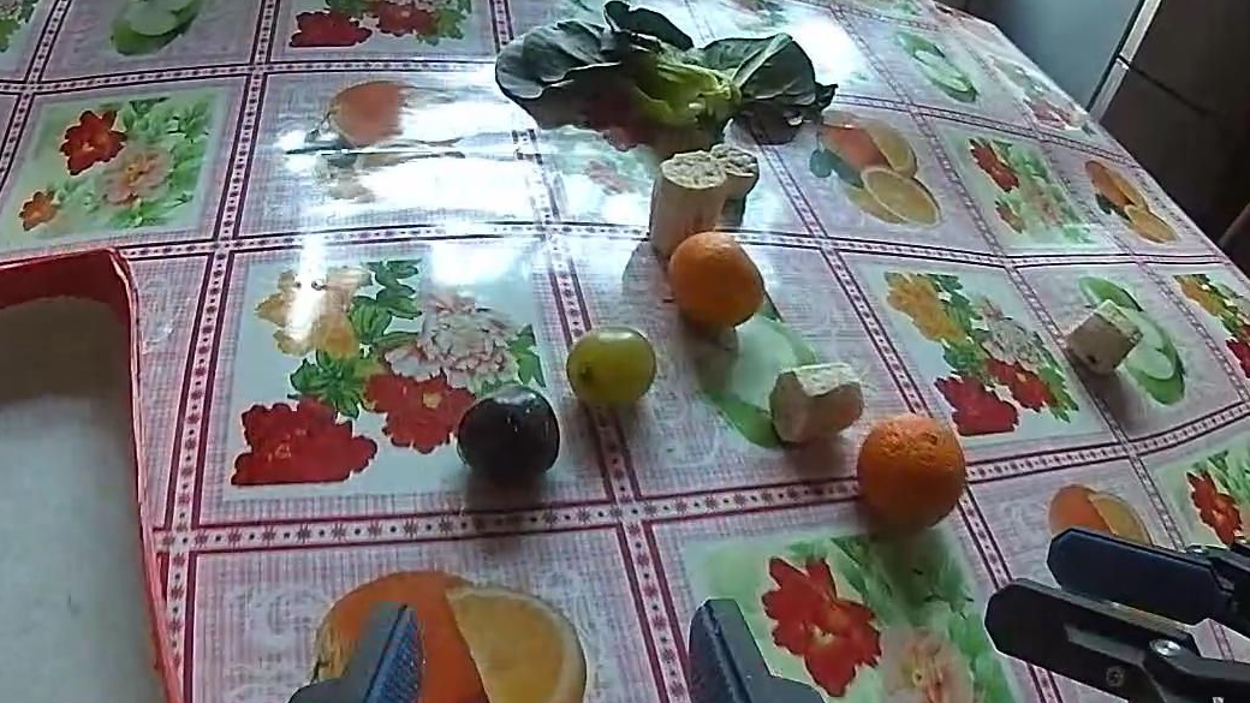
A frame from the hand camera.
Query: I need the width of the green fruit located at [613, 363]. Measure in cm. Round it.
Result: 3 centimetres
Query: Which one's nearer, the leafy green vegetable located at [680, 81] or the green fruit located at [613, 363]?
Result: the green fruit
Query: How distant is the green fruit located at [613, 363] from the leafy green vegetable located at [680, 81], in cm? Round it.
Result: 18 centimetres
